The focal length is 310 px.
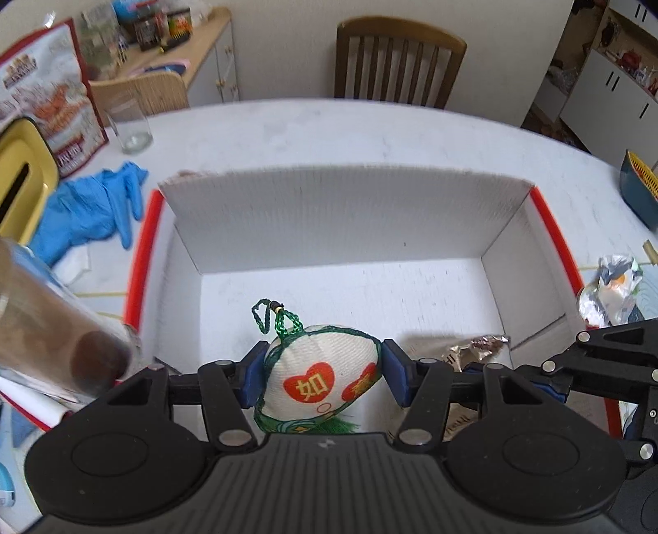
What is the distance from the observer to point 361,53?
2.677ft

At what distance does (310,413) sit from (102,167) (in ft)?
1.409

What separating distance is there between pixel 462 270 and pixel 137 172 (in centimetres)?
37.4

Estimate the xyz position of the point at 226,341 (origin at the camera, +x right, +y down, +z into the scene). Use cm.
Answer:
(-7.9, 5.5, 23.3)

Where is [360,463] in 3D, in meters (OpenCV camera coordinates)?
(0.007, 0.037, 0.051)

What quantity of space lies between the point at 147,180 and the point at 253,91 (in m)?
0.850

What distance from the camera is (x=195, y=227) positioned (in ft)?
0.672

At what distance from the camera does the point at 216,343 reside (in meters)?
0.232

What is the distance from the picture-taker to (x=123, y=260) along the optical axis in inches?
10.34

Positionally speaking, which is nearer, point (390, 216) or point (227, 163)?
point (390, 216)

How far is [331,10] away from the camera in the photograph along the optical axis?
719 mm

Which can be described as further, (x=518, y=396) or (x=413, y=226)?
(x=413, y=226)

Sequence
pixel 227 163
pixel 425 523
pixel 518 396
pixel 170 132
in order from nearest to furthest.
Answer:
pixel 425 523, pixel 518 396, pixel 227 163, pixel 170 132

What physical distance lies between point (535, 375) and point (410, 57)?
1.116 meters

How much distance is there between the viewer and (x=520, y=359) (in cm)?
22.2

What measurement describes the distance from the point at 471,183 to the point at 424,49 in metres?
0.975

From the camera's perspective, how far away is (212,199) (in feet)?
0.614

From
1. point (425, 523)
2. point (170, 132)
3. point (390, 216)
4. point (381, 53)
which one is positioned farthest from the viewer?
point (381, 53)

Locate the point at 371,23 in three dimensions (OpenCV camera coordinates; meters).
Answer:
(0.144, -0.771, 0.708)

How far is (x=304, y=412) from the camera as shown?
4.91 inches

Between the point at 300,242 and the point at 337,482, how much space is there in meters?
0.205

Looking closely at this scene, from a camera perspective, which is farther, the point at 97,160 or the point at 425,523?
the point at 97,160

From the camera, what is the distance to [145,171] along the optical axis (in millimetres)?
320
